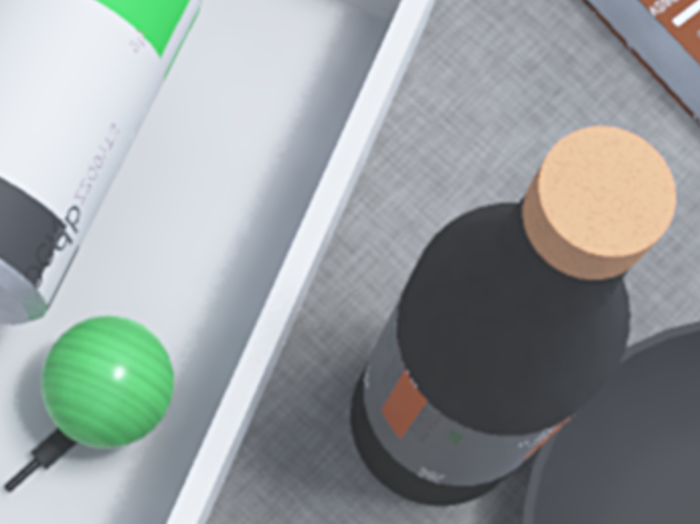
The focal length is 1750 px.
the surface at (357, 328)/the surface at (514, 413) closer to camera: The surface at (514, 413)
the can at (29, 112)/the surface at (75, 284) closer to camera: The can at (29, 112)
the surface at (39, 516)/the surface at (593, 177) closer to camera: The surface at (593, 177)
